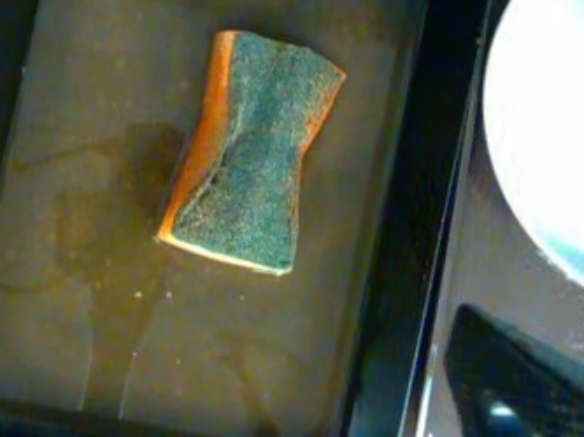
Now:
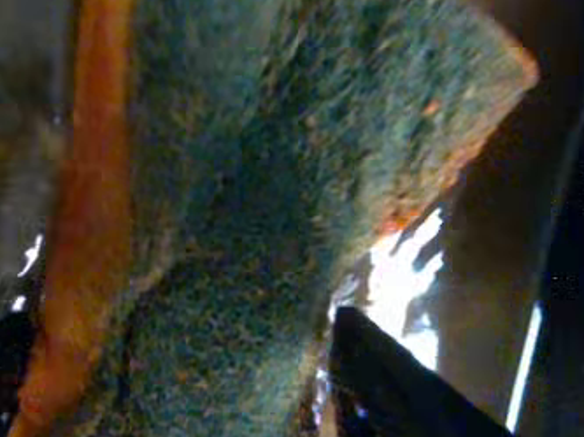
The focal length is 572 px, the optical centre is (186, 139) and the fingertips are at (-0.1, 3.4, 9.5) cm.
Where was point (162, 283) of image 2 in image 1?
[236, 139]
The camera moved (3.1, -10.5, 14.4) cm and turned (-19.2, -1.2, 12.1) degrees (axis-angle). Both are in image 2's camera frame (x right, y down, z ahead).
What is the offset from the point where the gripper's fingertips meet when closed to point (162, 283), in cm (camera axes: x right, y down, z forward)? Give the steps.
In image 1: (236, 139)
Lens distortion: small
Corrected for the turn = (236, 139) rotated by (19.2, 1.2, -12.1) degrees = (229, -72)
Parallax in y = -72 - 283 = -355 px
Pixels from centre = -72 - 139 = -211 px
Depth = (focal length · move down - pixels from centre · move ahead) / parallax = (572 · (-10.5) - (-211) · 14.4) / (-355) = (-6006 - (-3038.4)) / (-355) = -2967.6 / (-355) = 8.4 cm
Right of the camera = (x - centre x) · depth / focal length = (162 - 186) · 8.4 / 572 = -0.4 cm
Down from the camera = (y - centre y) · depth / focal length = (283 - 139) · 8.4 / 572 = 2.1 cm
Offset = (right, down, depth) - fingertips = (-0.4, 2.1, 8.4) - (-0.1, 3.4, 9.5) = (-0.3, -1.3, -1.1) cm
Is that point where the fingertips would close? maybe
